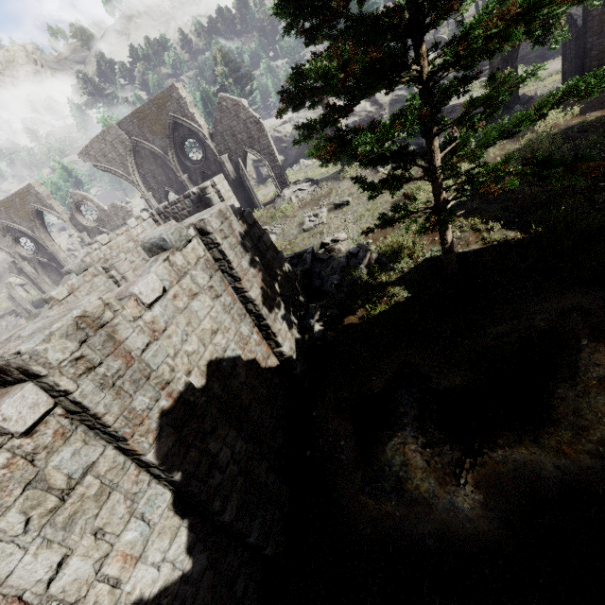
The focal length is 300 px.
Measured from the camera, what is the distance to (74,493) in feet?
11.9

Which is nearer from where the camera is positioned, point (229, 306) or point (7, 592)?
point (7, 592)

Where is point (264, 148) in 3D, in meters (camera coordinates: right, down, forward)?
(-2.67, -10.72, 21.11)

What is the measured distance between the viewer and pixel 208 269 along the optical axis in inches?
274

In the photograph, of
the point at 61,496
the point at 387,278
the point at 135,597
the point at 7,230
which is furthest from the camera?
the point at 7,230

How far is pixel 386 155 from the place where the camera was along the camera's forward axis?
856cm

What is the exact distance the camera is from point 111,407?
385cm

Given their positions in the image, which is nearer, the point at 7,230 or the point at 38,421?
the point at 38,421

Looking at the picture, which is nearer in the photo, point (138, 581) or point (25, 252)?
point (138, 581)

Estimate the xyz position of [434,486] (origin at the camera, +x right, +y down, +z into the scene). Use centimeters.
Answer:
(274, 382, 628)

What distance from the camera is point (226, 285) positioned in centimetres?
746

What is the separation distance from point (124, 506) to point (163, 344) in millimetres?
2223

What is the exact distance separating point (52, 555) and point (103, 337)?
7.94ft

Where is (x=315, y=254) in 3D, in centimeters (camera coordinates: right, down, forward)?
(58, -217, 1373)

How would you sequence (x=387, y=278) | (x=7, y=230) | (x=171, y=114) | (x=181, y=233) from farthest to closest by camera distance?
(x=7, y=230) > (x=171, y=114) > (x=387, y=278) > (x=181, y=233)

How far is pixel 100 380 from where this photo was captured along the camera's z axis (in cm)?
381

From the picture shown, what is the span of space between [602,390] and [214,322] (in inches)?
319

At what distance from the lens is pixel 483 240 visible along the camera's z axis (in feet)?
33.6

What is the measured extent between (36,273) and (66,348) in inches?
1408

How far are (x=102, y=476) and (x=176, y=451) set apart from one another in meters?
0.95

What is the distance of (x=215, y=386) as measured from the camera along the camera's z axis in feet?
20.6

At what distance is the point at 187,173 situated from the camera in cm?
2358

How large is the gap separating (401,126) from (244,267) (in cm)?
457
